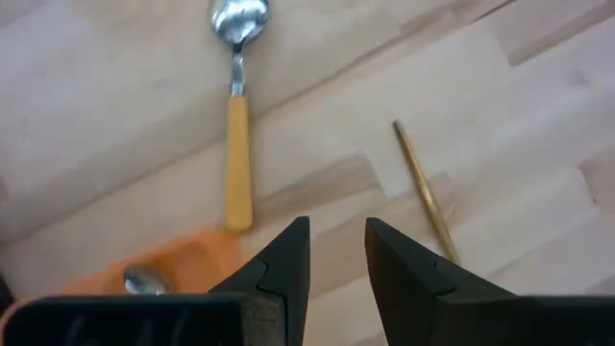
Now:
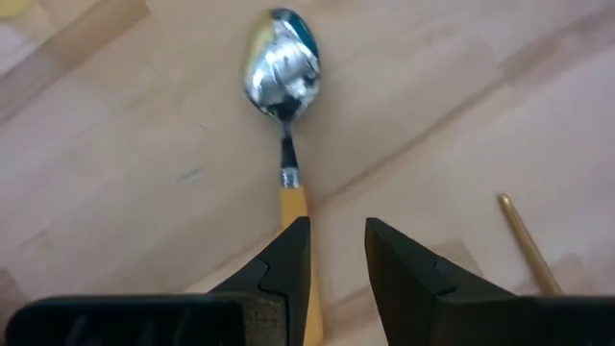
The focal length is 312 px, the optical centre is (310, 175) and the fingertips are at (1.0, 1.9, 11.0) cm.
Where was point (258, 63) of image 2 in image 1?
[222, 6]
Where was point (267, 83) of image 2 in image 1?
[228, 22]
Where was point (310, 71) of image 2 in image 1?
[262, 17]
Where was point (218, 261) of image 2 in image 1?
[167, 158]
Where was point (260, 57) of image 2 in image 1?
[225, 4]
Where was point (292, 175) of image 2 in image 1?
[239, 95]
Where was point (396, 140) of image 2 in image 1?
[320, 74]
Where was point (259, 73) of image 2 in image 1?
[223, 15]
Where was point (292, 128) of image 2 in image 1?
[242, 56]
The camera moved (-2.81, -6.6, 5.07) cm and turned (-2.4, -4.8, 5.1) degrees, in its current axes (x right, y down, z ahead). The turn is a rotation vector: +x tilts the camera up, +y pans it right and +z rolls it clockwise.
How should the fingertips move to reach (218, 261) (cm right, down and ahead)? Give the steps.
In image 1: (167, 158)
Lens distortion: small
Without the rotation = (167, 158) rotated by (2.4, 4.8, -5.1) degrees = (196, 157)
Shift in y = 157 - 261 = -104 px
Pixels from centre = 157 - 175 = -18 px
Depth = (focal length * move down - pixels from centre * move ahead) / shift = (312 * (-6.6) - (-18) * 5.07) / (-104) = (-2059.2 - (-91.26)) / (-104) = -1967.94 / (-104) = 18.9 cm
Right of the camera = (x - centre x) * depth / focal length = (218 - 310) * 18.9 / 312 = -5.6 cm
Down from the camera = (y - centre y) * depth / focal length = (261 - 175) * 18.9 / 312 = 5.2 cm
From the fingertips = (right, down, depth) - fingertips = (-5.6, 5.2, 18.9) - (1.0, 1.9, 11.0) = (-6.6, 3.3, 7.9) cm
Would the fingertips close on that exact spot? no
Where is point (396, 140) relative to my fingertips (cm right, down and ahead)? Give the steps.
In image 1: (320, 74)
Lens distortion: small
Without the rotation = (320, 74) rotated by (2.4, 4.8, -5.1) degrees = (337, 57)
Shift in y = 57 - 140 = -83 px
Pixels from centre = 57 - 175 = -118 px
Depth = (focal length * move down - pixels from centre * move ahead) / shift = (312 * (-6.6) - (-118) * 5.07) / (-83) = (-2059.2 - (-598.26)) / (-83) = -1460.94 / (-83) = 17.6 cm
Right of the camera = (x - centre x) * depth / focal length = (396 - 310) * 17.6 / 312 = 4.9 cm
Down from the camera = (y - centre y) * depth / focal length = (140 - 175) * 17.6 / 312 = -2.0 cm
From the fingertips = (right, down, depth) - fingertips = (4.9, -2.0, 17.6) - (1.0, 1.9, 11.0) = (3.9, -3.9, 6.6) cm
Would the fingertips close on that exact spot? no
